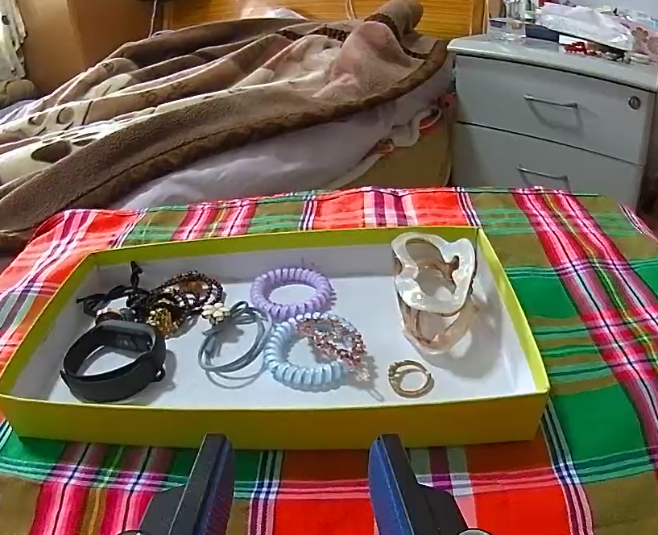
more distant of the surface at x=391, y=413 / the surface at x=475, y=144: the surface at x=475, y=144
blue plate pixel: not in view
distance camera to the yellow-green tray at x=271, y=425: 20 cm
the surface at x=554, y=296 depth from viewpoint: 30 cm
